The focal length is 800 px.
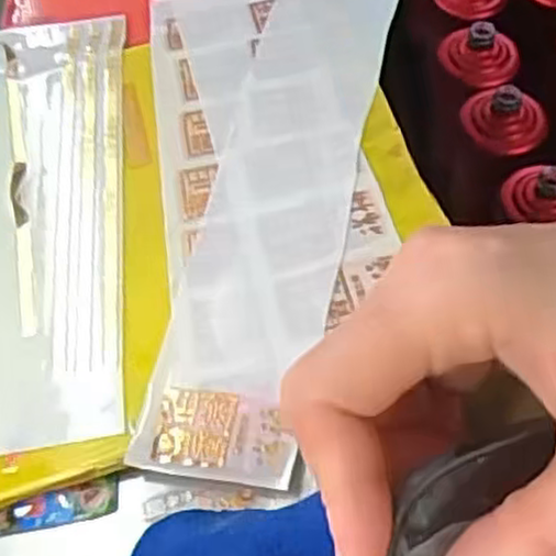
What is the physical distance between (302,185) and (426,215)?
65mm

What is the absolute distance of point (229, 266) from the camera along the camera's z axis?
1.272 ft

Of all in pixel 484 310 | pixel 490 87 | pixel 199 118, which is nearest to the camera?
pixel 484 310

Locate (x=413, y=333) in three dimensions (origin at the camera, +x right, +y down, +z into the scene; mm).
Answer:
(29, 12, 170)

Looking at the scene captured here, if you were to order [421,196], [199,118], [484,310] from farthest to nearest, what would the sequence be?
1. [199,118]
2. [421,196]
3. [484,310]

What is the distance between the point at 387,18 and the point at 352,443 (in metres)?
0.34

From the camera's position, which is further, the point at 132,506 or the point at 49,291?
the point at 49,291

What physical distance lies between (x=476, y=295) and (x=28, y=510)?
251mm

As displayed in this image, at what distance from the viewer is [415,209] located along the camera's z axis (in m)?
0.38

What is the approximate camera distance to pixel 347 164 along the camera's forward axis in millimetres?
404

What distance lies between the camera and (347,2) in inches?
18.51

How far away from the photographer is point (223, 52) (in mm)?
460

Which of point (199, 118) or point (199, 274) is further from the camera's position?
point (199, 118)

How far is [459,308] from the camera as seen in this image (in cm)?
16.9

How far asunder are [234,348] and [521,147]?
1.522 ft

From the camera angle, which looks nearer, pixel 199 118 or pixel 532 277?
pixel 532 277

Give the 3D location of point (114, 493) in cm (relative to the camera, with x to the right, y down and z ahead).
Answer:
(-6.7, 9.1, 34.8)

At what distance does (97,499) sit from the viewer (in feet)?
1.14

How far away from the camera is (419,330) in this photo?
0.17 metres

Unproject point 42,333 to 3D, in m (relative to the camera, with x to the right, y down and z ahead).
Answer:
(-0.108, 0.026, 0.387)

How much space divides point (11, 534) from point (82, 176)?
181 mm

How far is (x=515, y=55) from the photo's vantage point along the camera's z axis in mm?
782

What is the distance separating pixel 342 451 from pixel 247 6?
0.37 metres
